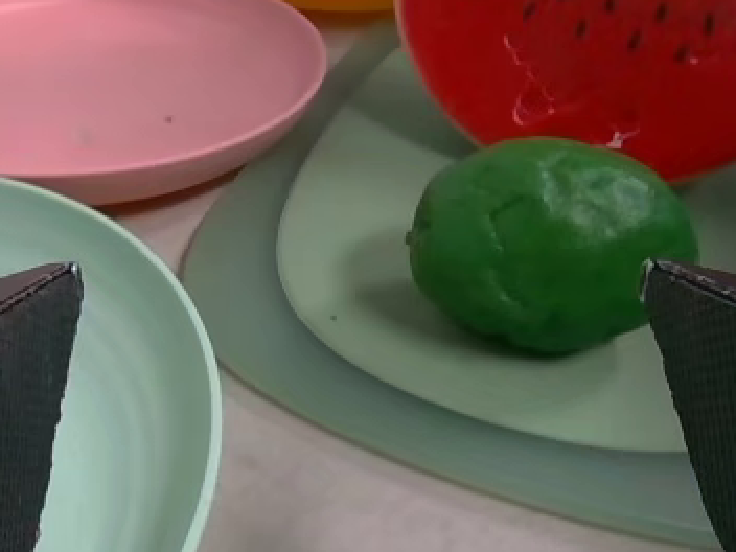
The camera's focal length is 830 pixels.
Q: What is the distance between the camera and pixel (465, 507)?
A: 7 inches
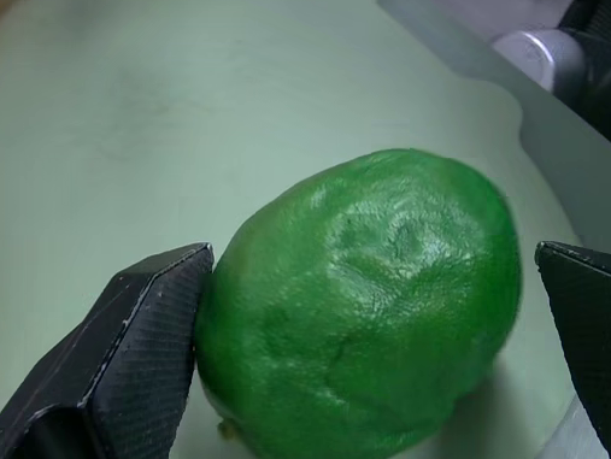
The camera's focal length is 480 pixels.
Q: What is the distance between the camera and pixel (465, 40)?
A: 7 inches
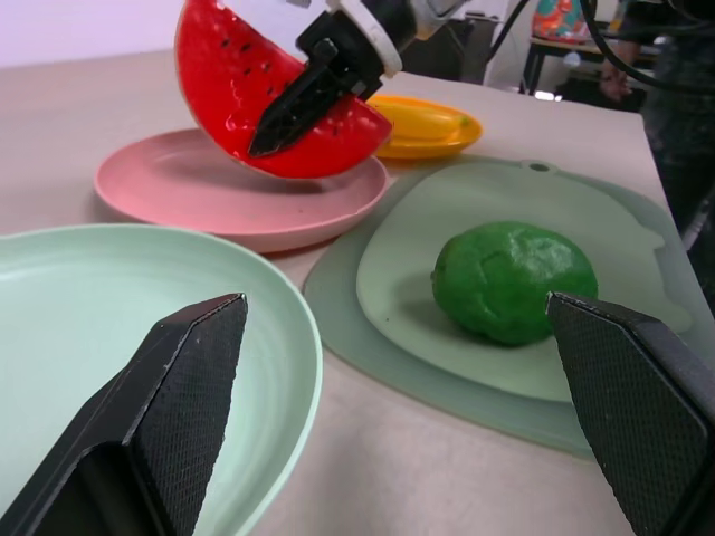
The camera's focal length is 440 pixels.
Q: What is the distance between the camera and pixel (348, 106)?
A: 12 inches
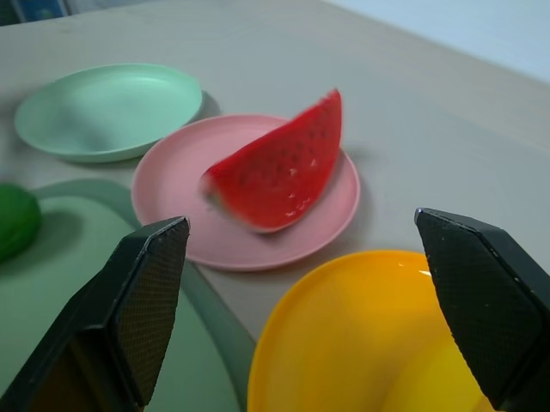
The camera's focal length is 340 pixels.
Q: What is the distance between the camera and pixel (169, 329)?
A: 3 inches
